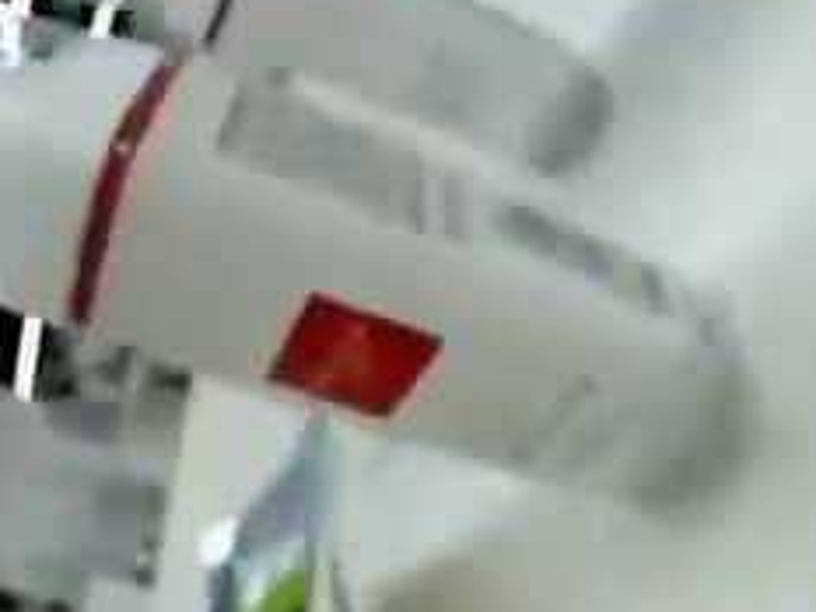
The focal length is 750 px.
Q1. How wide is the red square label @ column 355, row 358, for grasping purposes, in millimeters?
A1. 15 millimeters

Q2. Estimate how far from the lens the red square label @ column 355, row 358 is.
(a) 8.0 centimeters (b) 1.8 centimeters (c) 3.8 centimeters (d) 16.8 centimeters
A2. a

